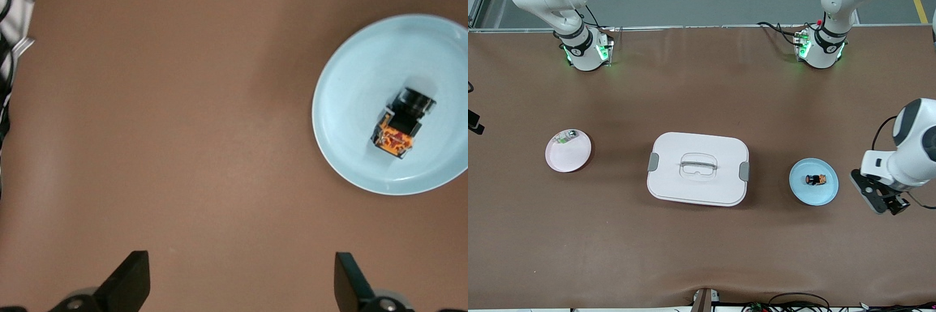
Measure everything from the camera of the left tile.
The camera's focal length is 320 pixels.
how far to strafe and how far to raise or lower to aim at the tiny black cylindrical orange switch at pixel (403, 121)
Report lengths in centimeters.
15.1 centimetres right / 7.9 centimetres up
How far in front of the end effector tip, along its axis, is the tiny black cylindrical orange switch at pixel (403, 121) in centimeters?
About 15.5 centimetres
